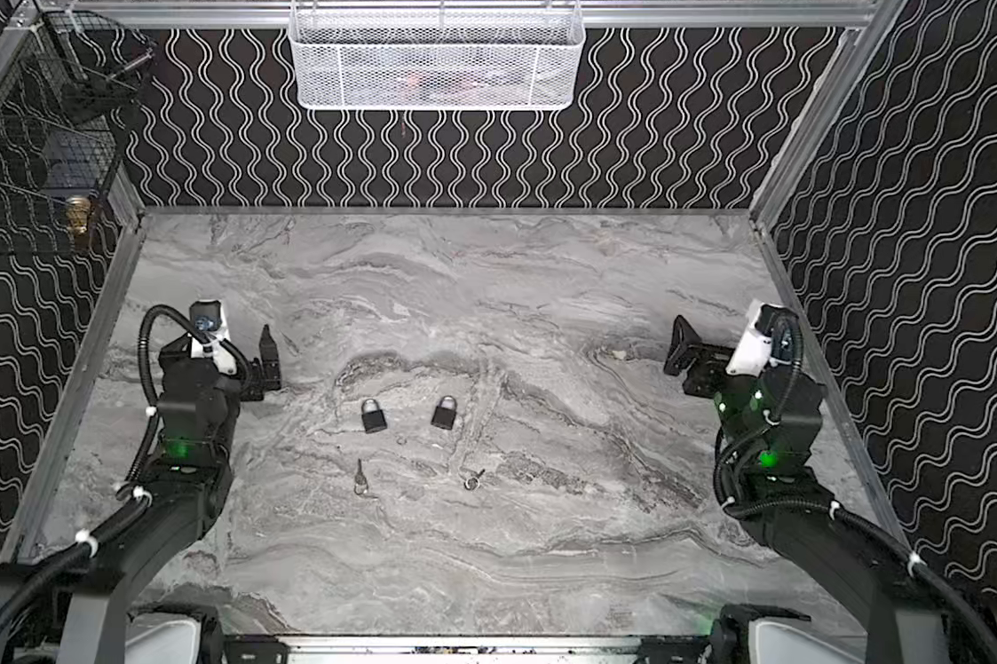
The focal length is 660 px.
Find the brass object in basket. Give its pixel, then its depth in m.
(78, 207), 0.820 m
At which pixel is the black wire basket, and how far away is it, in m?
(42, 154), 0.920 m
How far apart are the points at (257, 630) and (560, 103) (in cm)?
78.8
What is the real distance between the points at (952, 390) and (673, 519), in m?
0.369
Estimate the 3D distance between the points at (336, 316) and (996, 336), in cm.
85.3
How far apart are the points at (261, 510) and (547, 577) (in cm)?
38.0
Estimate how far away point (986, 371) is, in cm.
75.5
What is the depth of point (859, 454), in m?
0.989
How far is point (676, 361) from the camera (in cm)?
79.8
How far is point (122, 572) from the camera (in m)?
0.487
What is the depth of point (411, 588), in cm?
82.3
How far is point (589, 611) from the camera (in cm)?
80.7
